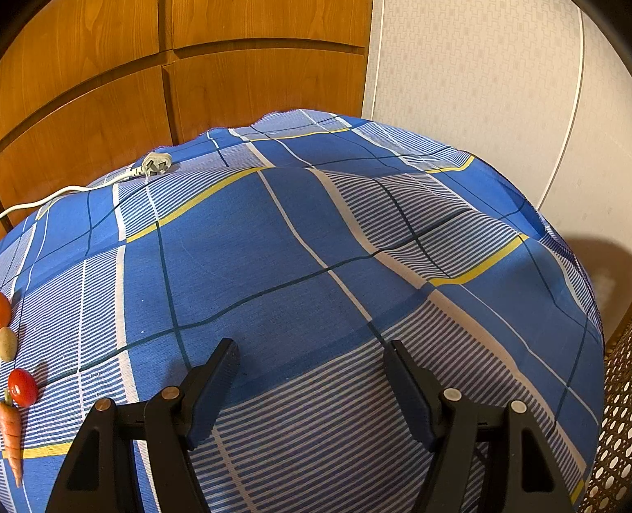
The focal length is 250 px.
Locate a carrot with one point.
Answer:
(11, 433)

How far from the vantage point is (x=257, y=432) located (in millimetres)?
85

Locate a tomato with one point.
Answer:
[22, 387]

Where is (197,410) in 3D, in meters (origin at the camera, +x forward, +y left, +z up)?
(0.062, 0.037, -0.048)

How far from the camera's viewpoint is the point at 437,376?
0.102 m

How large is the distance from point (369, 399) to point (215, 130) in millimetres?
421

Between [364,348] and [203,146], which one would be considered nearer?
[364,348]

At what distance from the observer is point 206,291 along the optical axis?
5.48 inches

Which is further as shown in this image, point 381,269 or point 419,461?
point 381,269

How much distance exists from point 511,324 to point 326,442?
12.9cm

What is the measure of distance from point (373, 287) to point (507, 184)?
0.296 meters

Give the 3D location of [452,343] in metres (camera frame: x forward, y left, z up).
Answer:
(0.109, -0.070, -0.043)

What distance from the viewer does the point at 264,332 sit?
123mm

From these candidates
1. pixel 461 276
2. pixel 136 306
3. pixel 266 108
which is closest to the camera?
pixel 136 306

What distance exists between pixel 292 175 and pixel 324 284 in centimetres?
9.4

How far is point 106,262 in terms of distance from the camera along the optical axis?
14.9cm

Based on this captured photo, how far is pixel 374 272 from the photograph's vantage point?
0.156m

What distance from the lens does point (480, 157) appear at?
0.338m

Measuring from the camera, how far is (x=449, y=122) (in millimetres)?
357
